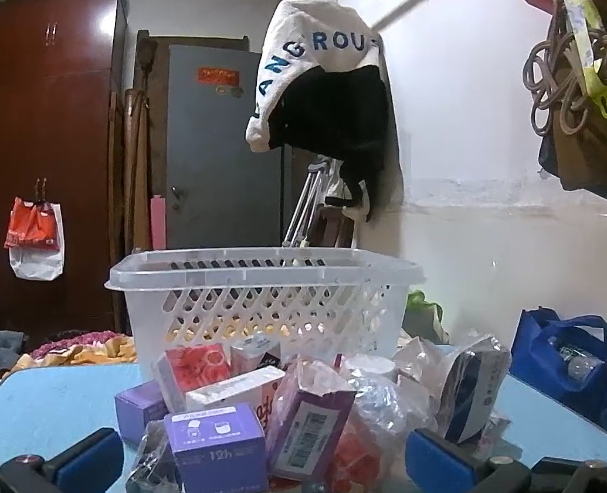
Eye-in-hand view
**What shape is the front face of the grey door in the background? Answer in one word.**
Rectangular

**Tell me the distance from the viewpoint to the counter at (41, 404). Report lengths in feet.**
1.2 ft

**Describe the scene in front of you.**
A pale blue surface holds a pile of small boxes and plastic-wrapped packages, with a translucent plastic container with holes in its sides standing behind them. In the background there is a grey door, a tall dark reddish-brown cabinet and a white wall. A black and white garment hangs above, and a blue bag sits off to the right.

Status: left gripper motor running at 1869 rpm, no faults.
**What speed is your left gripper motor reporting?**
My left gripper motor is reporting 1869 rpm.

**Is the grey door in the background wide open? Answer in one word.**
No

